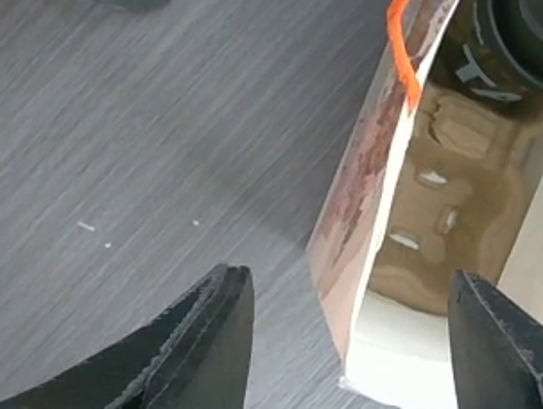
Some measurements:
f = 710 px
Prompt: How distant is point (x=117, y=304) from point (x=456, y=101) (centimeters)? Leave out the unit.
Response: 24.2

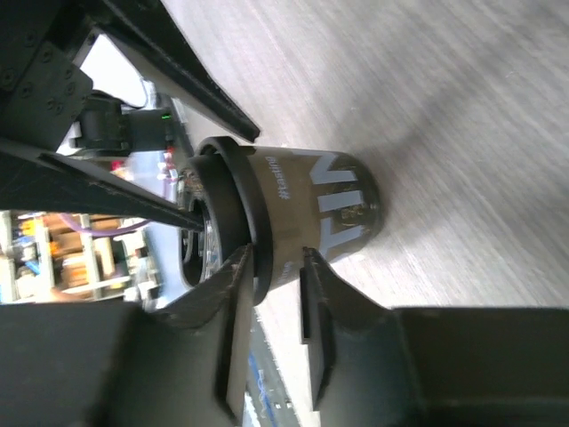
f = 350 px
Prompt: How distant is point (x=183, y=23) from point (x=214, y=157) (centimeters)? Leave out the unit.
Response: 38.2

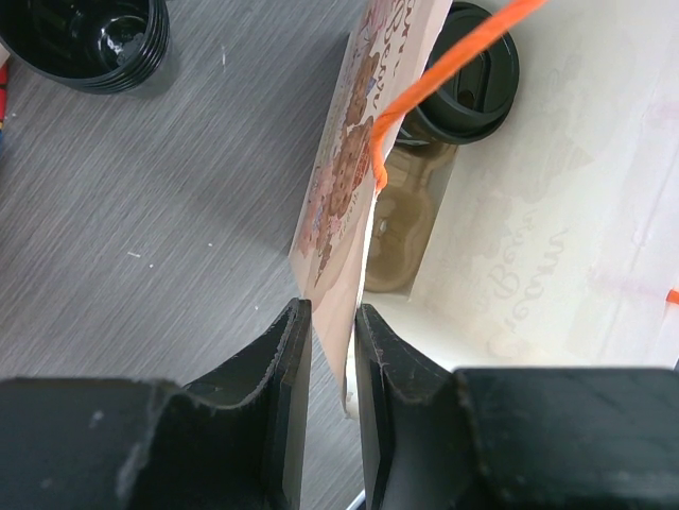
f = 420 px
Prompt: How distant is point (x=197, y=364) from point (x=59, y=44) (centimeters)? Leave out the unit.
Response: 28.1

